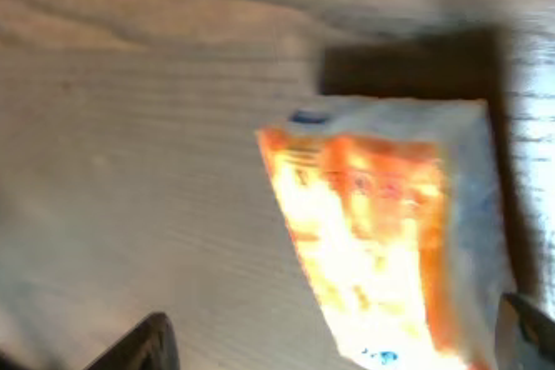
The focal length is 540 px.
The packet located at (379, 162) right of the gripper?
Yes
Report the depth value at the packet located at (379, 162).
Approx. 11.3 centimetres
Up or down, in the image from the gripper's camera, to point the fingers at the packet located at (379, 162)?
Up
